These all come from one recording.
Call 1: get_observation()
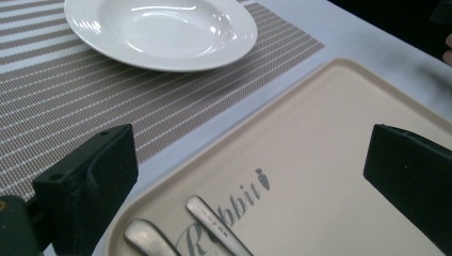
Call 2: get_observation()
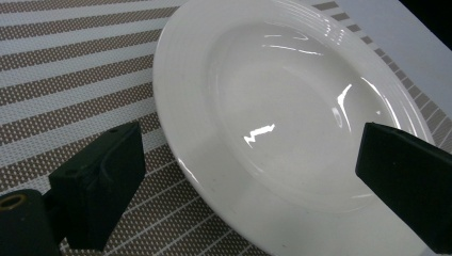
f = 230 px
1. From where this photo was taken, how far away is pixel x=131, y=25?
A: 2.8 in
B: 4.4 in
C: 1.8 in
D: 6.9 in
D
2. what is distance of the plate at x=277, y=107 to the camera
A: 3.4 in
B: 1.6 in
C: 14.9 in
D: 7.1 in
D
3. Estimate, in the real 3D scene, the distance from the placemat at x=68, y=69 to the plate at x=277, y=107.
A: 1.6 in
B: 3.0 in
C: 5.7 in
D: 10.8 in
C
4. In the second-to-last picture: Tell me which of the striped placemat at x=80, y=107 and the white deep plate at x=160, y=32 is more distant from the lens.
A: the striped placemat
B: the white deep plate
B
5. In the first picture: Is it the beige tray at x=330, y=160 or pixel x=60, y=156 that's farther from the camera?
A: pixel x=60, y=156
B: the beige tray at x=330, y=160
B
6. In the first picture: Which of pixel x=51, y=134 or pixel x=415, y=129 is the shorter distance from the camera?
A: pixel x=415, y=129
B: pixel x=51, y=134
B
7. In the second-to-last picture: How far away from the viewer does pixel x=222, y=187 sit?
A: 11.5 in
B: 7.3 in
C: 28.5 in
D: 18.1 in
B
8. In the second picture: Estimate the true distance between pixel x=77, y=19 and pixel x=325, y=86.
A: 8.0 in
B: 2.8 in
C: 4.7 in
A
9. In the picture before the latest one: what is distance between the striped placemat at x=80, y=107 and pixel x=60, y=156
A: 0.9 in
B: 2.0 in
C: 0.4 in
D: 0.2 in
B
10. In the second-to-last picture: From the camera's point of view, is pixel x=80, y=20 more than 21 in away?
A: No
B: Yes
A
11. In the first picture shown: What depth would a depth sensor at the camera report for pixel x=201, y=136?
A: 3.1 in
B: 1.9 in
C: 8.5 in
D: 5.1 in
C
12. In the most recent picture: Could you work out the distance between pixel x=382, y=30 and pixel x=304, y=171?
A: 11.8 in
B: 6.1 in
A
